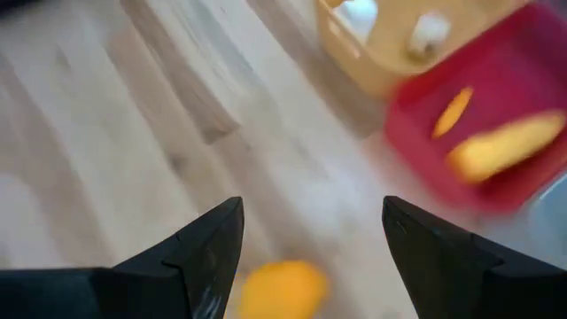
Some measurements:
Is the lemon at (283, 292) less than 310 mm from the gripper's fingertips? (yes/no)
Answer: Yes
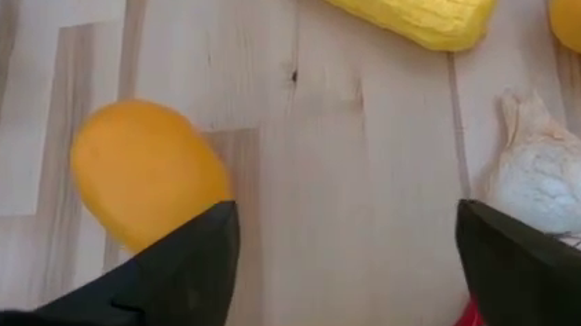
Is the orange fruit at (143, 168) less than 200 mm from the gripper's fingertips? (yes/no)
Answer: Yes
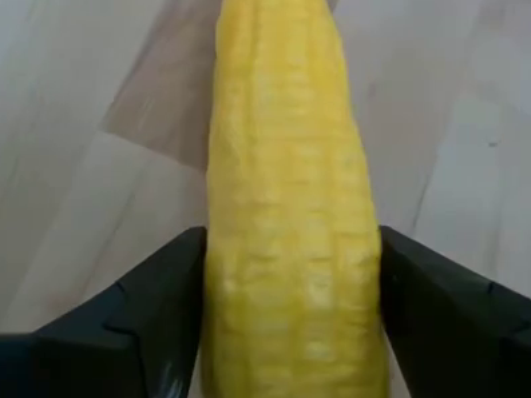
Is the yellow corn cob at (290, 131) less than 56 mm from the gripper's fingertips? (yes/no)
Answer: Yes
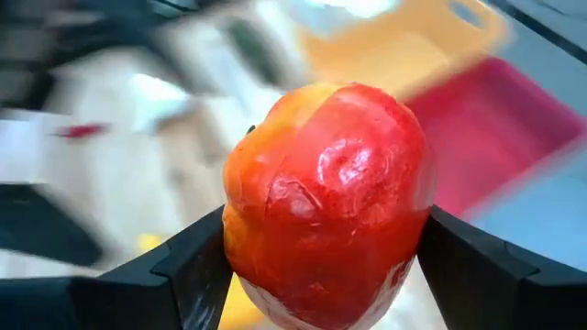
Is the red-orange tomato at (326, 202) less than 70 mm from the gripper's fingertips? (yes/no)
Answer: Yes
